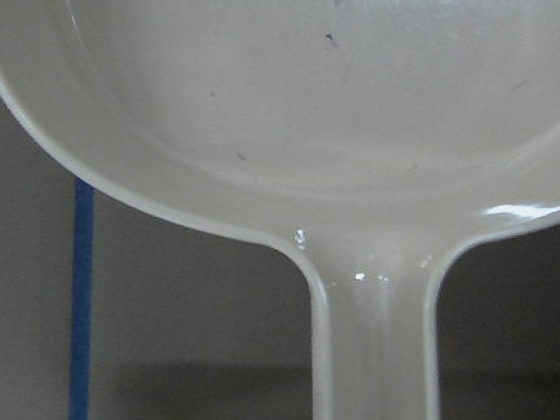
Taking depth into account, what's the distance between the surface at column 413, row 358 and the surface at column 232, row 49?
11.3 centimeters.

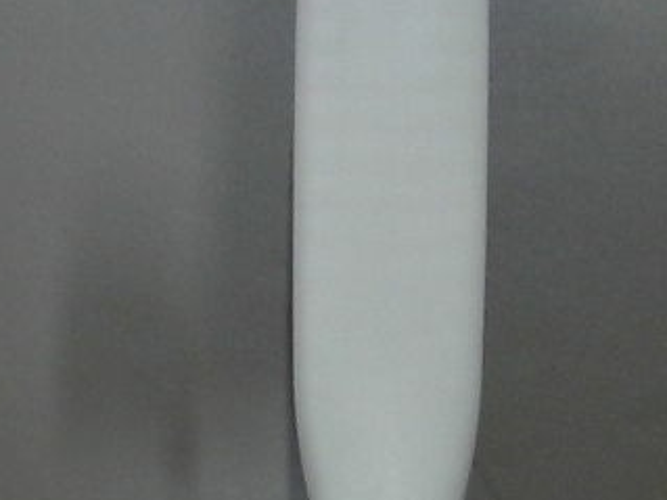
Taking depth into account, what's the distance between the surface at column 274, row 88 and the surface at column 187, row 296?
6.0 centimeters.

